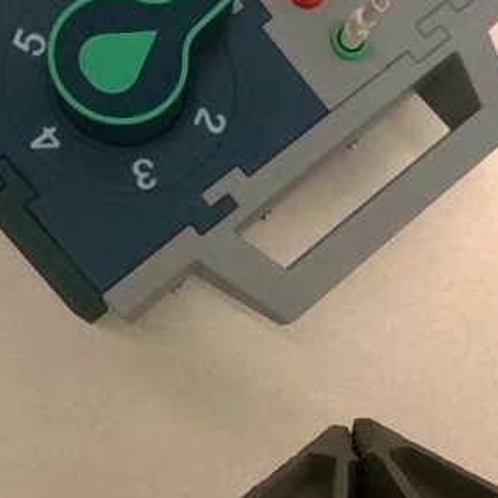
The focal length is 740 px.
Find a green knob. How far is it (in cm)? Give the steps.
Position in the image: (127, 37)
Edge pixels: (66, 8), (191, 72)
Size in the image = √((191 - 66)² + (72 - 8)²) = 140 px
Actual size ≈ 4.1 cm
Depth = focal length · actual size / size in the image = 740 · 4.1 / 140 = 21.7 cm
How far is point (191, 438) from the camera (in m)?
0.33
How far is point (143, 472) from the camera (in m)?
0.32
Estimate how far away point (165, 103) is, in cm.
22.2
